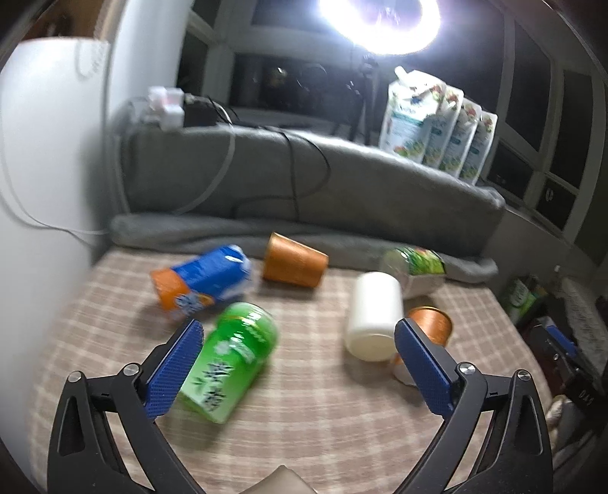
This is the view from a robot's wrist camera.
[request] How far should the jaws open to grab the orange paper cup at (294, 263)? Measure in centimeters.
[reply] 5.7cm.
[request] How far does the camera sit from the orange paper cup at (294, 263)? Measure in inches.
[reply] 12.4in.
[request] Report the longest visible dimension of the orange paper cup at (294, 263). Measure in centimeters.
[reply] 8.2cm.
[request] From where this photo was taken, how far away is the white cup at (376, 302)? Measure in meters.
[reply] 0.252m.
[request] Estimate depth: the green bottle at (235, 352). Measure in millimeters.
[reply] 181mm.
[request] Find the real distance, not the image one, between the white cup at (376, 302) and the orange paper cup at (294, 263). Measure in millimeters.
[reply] 120mm.
